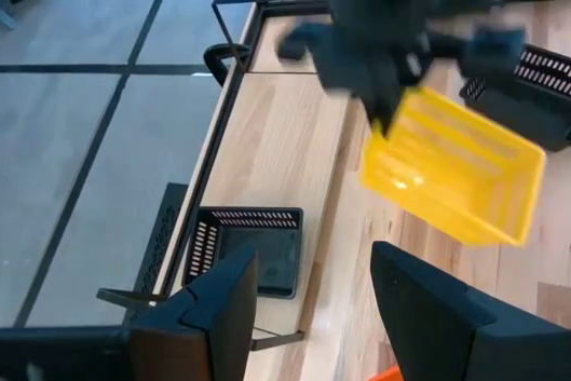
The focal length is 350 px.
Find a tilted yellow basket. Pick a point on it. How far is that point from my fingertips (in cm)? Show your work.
Where the fingertips would meet: pixel (314, 259), depth ≈ 11.0 cm
Tilted yellow basket: pixel (459, 178), depth ≈ 37.3 cm
Ahead = object depth - fingertip depth = 37.3 - 11.0 = 26.3 cm
Right of the fingertips ≈ 18.0 cm
Down from the fingertips ≈ -4.0 cm
Total distance = √(ahead² + right² + down²) = √(26.3² + 18.0² + (-4.0)²) = 32.1 cm
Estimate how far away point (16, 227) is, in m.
1.96
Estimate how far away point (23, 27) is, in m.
2.71
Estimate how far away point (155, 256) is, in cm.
92.3
